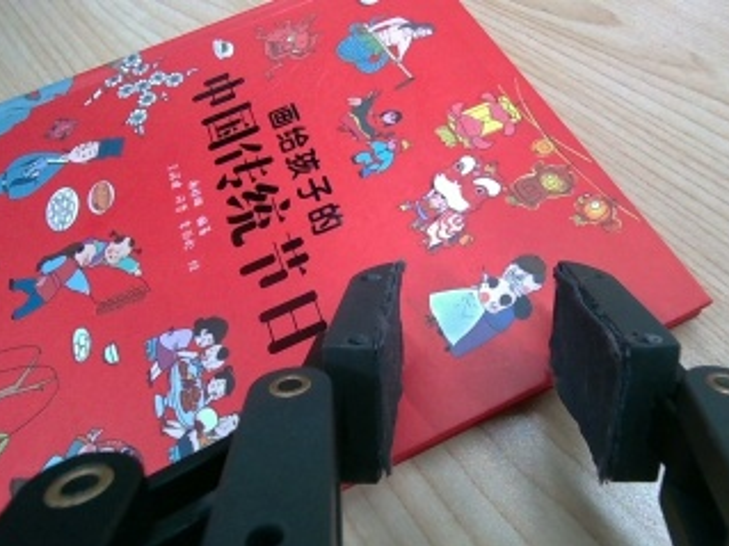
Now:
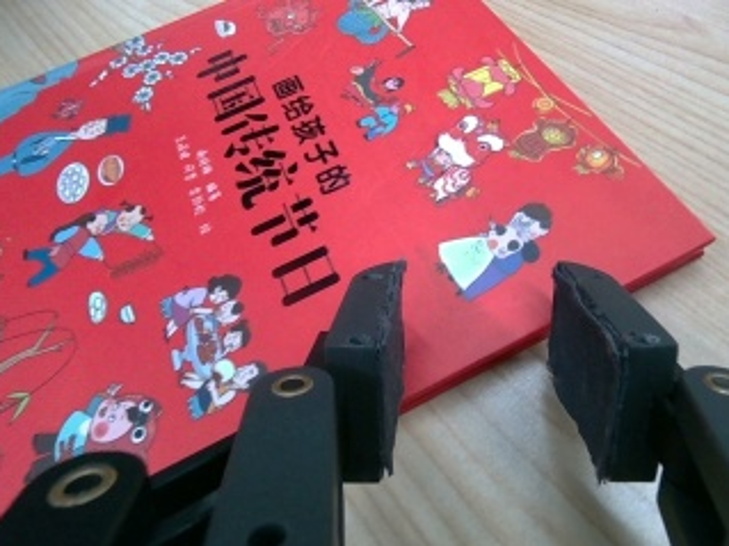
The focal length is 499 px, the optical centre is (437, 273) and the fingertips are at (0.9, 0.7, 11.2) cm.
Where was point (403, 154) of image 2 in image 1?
[397, 194]
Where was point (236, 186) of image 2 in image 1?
[227, 221]
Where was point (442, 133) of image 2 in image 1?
[438, 174]
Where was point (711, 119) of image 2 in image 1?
[715, 167]
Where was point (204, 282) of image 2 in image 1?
[190, 323]
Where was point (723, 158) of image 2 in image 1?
[724, 209]
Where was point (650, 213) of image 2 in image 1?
[646, 270]
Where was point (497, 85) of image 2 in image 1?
[496, 124]
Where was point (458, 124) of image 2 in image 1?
[455, 165]
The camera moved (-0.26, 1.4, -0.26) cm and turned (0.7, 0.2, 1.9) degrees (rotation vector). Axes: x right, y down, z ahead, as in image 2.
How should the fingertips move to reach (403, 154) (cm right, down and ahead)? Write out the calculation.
Match in image 1: (397, 194)
Lens distortion: small
Without the rotation = (397, 194) rotated by (-0.7, -0.2, -1.9) degrees = (393, 202)
Disparity in y = 202 − 154 = 48 px
Pixels from centre = 202 − 273 = -71 px
Depth = (focal length × move down − pixels from centre × move ahead) ÷ disparity = (499 × 1.4 − (-71) × (-0.26)) ÷ 48 = (698.6 − 18.46) ÷ 48 = 680.14 ÷ 48 = 14.2 cm
Right of the camera = (x − centre x) × depth ÷ focal length = (403 − 437) × 14.2 ÷ 499 = -1.0 cm
Down from the camera = (y − centre y) × depth ÷ focal length = (154 − 273) × 14.2 ÷ 499 = -3.4 cm
From the fingertips = (right, down, depth) − fingertips = (-1.0, -3.4, 14.2) − (0.9, 0.7, 11.2) = (-1.9, -4.1, 3.0) cm
Between the fingers? no
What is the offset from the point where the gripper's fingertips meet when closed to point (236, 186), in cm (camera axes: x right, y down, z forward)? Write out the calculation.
Match in image 1: (227, 221)
Lens distortion: small
Without the rotation = (227, 221) rotated by (-0.7, -0.2, -1.9) degrees = (224, 234)
Disparity in y = 234 − 186 = 48 px
Pixels from centre = 234 − 273 = -39 px
Depth = (focal length × move down − pixels from centre × move ahead) ÷ disparity = (499 × 1.4 − (-39) × (-0.26)) ÷ 48 = (698.6 − 10.14) ÷ 48 = 688.46 ÷ 48 = 14.3 cm
Right of the camera = (x − centre x) × depth ÷ focal length = (236 − 437) × 14.3 ÷ 499 = -5.8 cm
Down from the camera = (y − centre y) × depth ÷ focal length = (186 − 273) × 14.3 ÷ 499 = -2.5 cm
From the fingertips = (right, down, depth) − fingertips = (-5.8, -2.5, 14.3) − (0.9, 0.7, 11.2) = (-6.7, -3.2, 3.1) cm
Between the fingers? no
